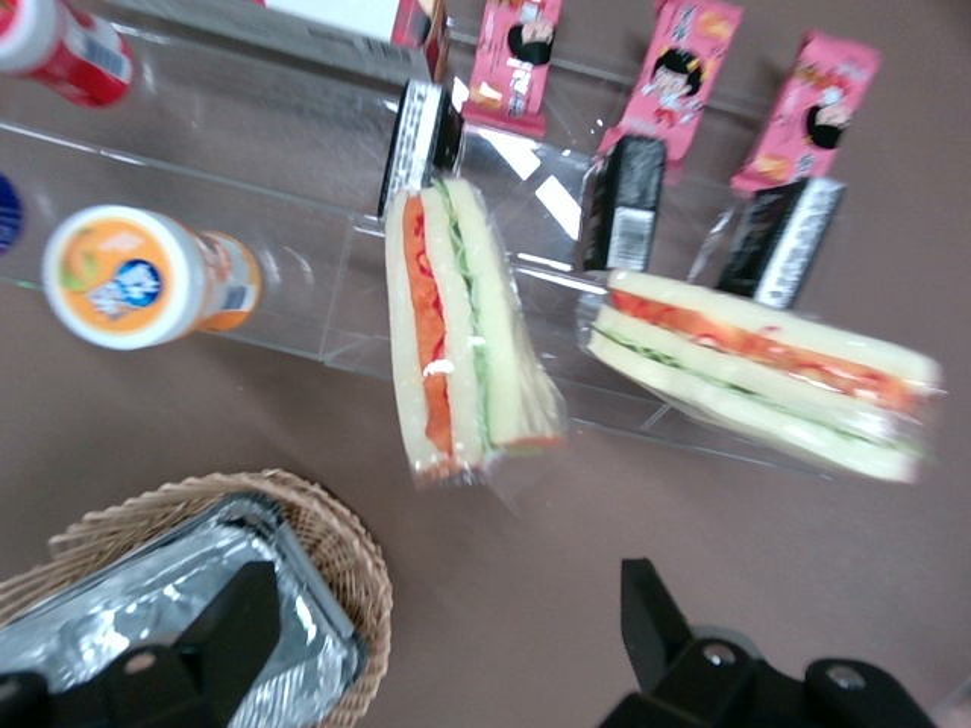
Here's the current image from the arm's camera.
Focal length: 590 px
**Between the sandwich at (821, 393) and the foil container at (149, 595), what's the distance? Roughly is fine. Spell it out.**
Forty-four centimetres.

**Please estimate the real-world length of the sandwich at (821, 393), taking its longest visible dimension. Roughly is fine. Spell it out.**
Fifteen centimetres.

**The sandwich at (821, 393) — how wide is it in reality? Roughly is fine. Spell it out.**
Six centimetres.

